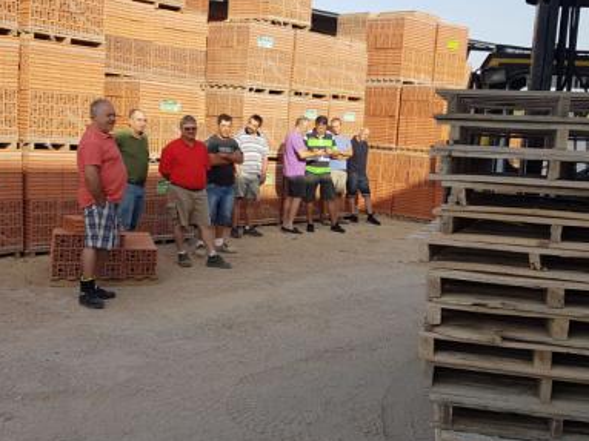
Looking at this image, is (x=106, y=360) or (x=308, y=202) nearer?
(x=106, y=360)

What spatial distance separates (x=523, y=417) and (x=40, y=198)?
7.77m

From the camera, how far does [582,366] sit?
3.65 metres

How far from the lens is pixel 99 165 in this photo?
757 centimetres

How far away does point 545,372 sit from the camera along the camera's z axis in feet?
11.6

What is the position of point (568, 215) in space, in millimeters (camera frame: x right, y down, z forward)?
(1255, -21, 3554)

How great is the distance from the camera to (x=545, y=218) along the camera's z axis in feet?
11.7

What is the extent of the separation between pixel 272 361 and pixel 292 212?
7.12m

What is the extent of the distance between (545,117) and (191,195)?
6.77 meters

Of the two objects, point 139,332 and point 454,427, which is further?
point 139,332

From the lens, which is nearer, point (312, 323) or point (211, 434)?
point (211, 434)

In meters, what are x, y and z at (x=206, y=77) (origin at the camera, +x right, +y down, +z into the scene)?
(-1.54, -2.53, 13.90)

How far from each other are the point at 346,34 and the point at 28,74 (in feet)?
30.0

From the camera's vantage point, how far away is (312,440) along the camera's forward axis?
485 cm

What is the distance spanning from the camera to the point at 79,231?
884 centimetres

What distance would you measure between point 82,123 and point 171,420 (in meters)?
6.24

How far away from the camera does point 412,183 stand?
16.1 meters

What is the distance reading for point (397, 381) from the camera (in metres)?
6.01

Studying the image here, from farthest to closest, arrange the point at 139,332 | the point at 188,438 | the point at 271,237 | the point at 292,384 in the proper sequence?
the point at 271,237 → the point at 139,332 → the point at 292,384 → the point at 188,438

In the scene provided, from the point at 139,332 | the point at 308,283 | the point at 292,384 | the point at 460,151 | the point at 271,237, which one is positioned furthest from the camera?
the point at 271,237

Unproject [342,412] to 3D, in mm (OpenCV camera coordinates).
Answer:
(325, 1296, 5337)

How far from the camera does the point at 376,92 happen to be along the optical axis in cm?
1665

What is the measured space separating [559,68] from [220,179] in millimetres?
5493
